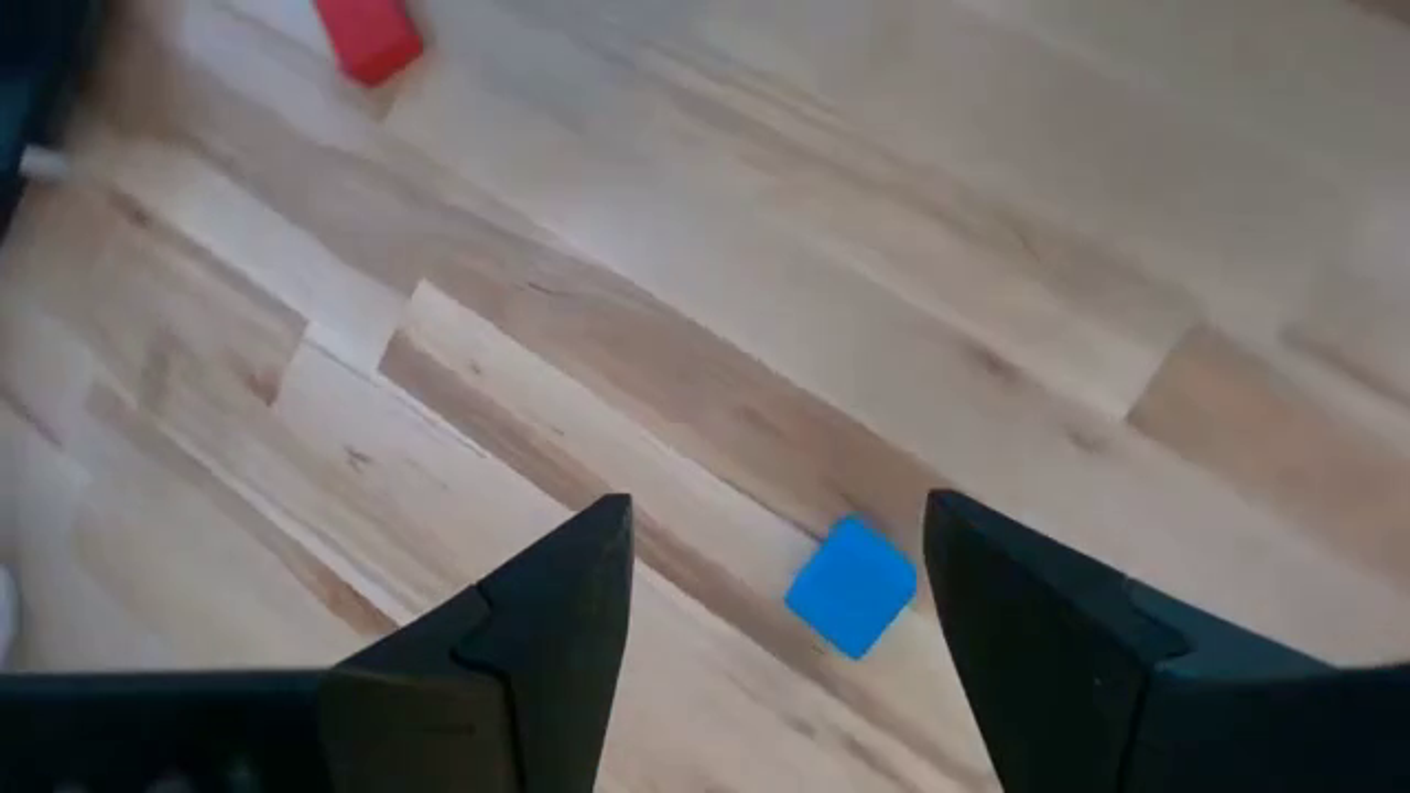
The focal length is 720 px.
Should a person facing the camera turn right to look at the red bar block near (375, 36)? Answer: Yes.
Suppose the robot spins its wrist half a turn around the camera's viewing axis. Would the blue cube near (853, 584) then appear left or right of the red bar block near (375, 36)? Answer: Left.
